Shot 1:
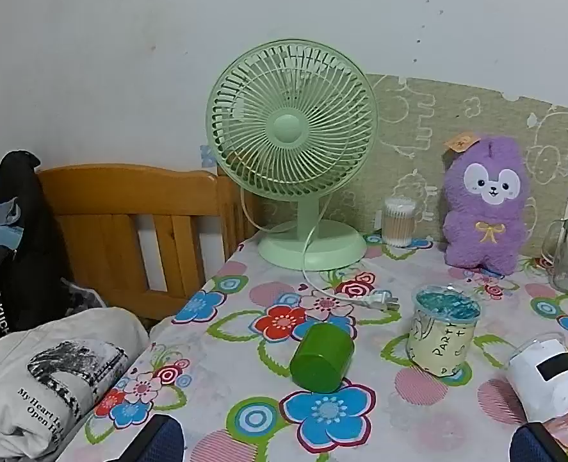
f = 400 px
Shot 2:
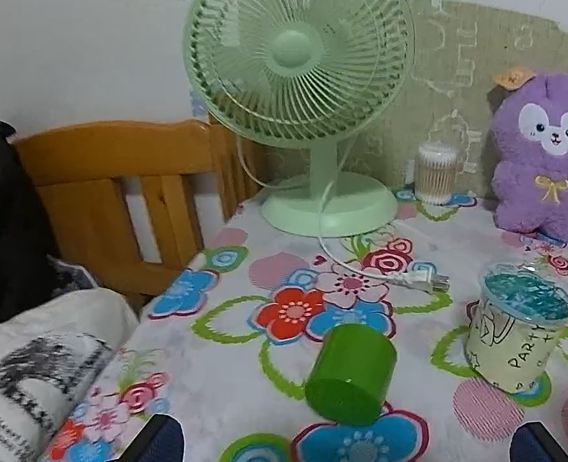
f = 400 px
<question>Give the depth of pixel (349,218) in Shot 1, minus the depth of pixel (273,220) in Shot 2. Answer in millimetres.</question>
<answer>235 millimetres.</answer>
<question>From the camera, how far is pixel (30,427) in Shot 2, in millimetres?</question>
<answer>330 millimetres.</answer>
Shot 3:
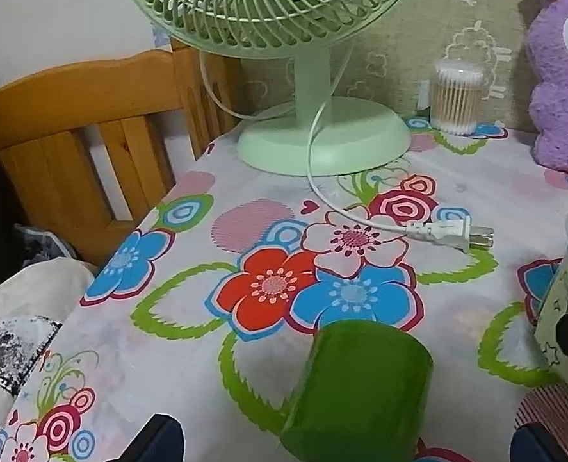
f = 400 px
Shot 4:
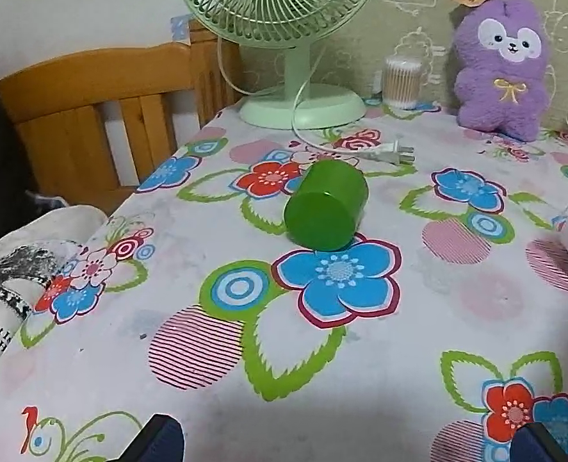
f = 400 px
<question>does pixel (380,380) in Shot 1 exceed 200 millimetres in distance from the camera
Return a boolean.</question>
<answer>True</answer>
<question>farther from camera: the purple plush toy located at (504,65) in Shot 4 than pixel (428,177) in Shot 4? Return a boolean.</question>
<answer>True</answer>
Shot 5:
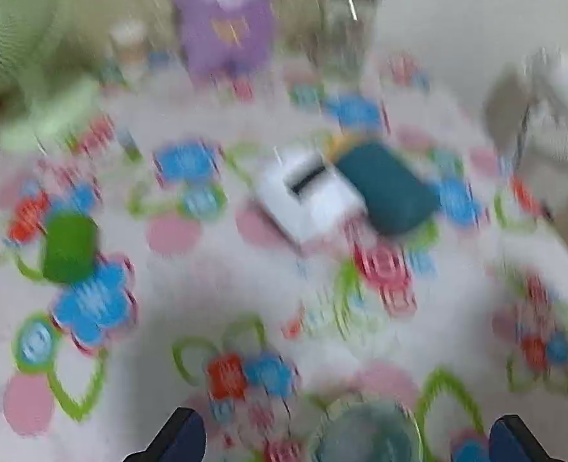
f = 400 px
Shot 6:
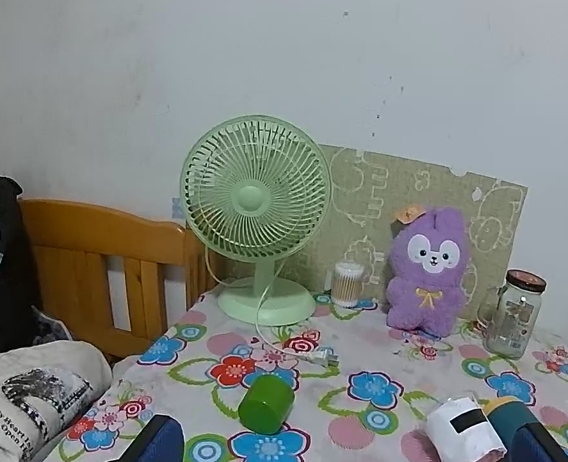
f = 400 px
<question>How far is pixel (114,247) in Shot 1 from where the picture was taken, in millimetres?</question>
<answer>876 millimetres.</answer>
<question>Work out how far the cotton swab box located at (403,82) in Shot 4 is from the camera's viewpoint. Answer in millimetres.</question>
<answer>534 millimetres.</answer>
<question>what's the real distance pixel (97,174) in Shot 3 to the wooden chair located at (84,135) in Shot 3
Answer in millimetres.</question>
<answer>80 millimetres.</answer>
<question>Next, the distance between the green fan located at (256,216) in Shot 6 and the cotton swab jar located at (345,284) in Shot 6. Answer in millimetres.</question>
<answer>256 millimetres.</answer>
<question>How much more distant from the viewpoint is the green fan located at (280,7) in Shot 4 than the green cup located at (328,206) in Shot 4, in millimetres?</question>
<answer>117 millimetres.</answer>
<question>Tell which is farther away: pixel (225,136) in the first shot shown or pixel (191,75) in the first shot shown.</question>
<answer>Pixel (191,75) in the first shot shown.</answer>
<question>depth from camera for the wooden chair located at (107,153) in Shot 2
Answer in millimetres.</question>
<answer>668 millimetres.</answer>
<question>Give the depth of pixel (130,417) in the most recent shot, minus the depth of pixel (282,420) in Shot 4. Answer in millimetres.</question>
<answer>218 millimetres.</answer>
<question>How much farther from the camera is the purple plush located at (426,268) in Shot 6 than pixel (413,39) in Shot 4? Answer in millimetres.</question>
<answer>89 millimetres.</answer>
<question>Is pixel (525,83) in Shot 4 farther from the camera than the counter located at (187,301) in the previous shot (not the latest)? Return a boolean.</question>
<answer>True</answer>
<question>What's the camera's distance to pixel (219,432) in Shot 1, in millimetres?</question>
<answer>307 millimetres.</answer>
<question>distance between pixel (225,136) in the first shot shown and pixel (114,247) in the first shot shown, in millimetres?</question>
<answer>511 millimetres.</answer>
